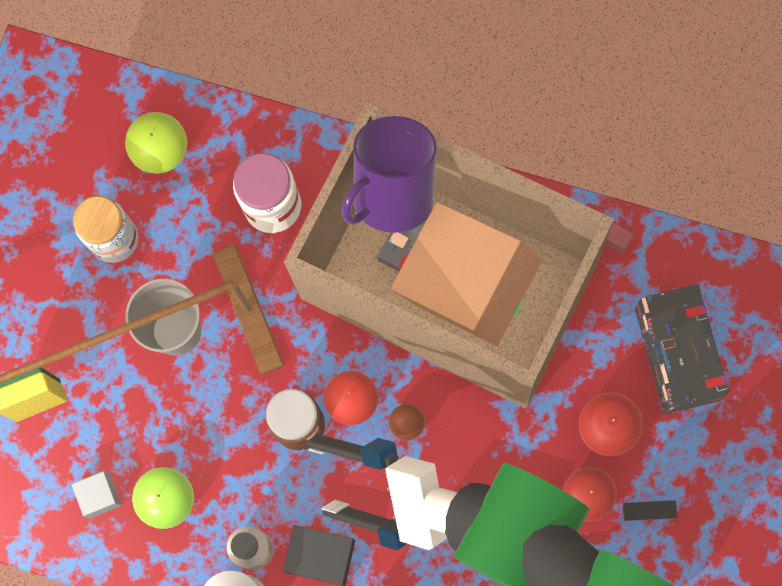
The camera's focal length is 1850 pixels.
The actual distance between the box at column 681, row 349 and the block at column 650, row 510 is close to nineteen centimetres.
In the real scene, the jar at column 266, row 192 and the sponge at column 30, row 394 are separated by thirty-five centimetres, point to point.
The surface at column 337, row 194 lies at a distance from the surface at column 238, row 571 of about forty-four centimetres.
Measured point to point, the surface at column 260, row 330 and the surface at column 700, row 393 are fifty-two centimetres apart.
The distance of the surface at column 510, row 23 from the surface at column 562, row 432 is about one hundred centimetres.
